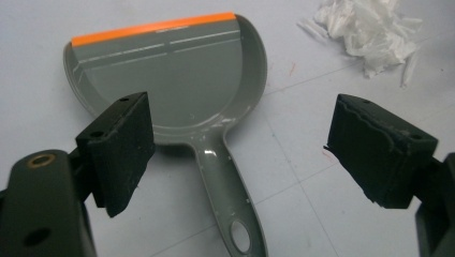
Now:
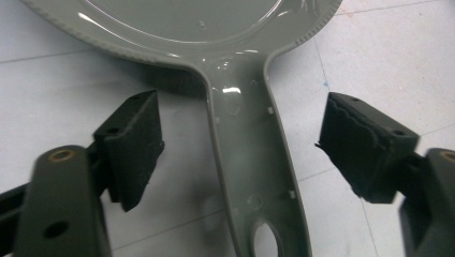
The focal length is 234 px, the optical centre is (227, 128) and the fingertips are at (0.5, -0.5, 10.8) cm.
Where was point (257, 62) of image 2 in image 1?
[220, 132]
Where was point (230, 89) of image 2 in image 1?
[208, 151]
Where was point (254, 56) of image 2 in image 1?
[219, 128]
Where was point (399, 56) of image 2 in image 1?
[321, 108]
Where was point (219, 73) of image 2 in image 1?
[201, 143]
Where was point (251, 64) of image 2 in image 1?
[217, 134]
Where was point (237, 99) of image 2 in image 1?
[213, 155]
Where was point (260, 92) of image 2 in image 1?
[223, 149]
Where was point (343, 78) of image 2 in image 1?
[285, 129]
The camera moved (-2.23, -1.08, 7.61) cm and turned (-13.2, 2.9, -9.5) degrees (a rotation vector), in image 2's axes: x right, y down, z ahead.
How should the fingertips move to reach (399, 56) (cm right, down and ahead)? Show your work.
Same point in image 1: (321, 108)
Lens distortion: small
Without the rotation = (321, 108) rotated by (13.2, -2.9, 9.5) degrees = (317, 68)
Shift in x = 317 − 399 = -82 px
Pixels from centre = 317 − 227 = 90 px
Depth = (focal length × move right − pixels from centre × move ahead) / shift = (234 × (-2.23) − 90 × 7.61) / (-82) = (-521.82 − 684.9) / (-82) = -1206.72 / (-82) = 14.7 cm
Right of the camera ≈ 10.9 cm
Down from the camera ≈ -4.7 cm
From the fingertips = (right, down, depth) − fingertips = (10.9, -4.7, 14.7) − (0.5, -0.5, 10.8) = (10.4, -4.2, 3.9) cm
Would the fingertips close on that exact spot? no
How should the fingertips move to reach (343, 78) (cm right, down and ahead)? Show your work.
Same point in image 1: (285, 129)
Lens distortion: small
Without the rotation = (285, 129) rotated by (13.2, -2.9, 9.5) degrees = (277, 84)
Shift in x = 277 − 343 = -66 px
Pixels from centre = 277 − 227 = 50 px
Depth = (focal length × move right − pixels from centre × move ahead) / shift = (234 × (-2.23) − 50 × 7.61) / (-66) = (-521.82 − 380.5) / (-66) = -902.32 / (-66) = 13.7 cm
Right of the camera = (x − centre x) × depth / focal length = (343 − 227) × 13.7 / 234 = 6.8 cm
Down from the camera = (y − centre y) × depth / focal length = (78 − 128) × 13.7 / 234 = -2.9 cm
From the fingertips = (right, down, depth) − fingertips = (6.8, -2.9, 13.7) − (0.5, -0.5, 10.8) = (6.3, -2.4, 2.9) cm
Would the fingertips close on that exact spot? no
